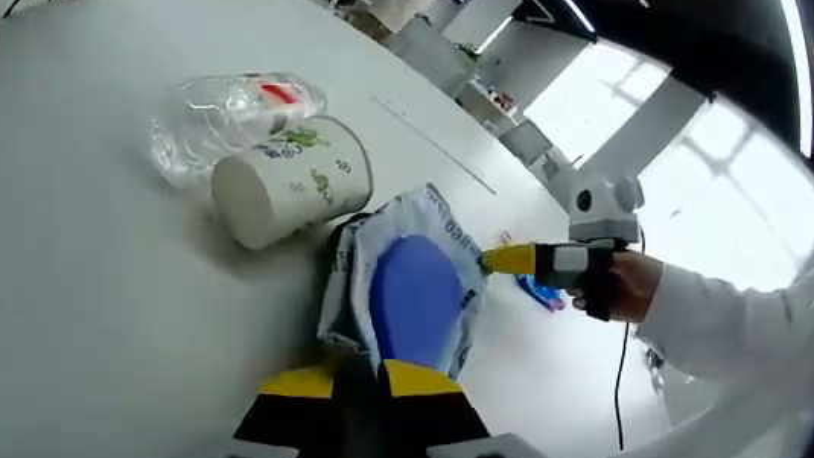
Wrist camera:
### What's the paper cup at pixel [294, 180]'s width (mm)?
52 mm

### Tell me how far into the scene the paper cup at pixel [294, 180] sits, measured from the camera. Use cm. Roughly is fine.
16 cm

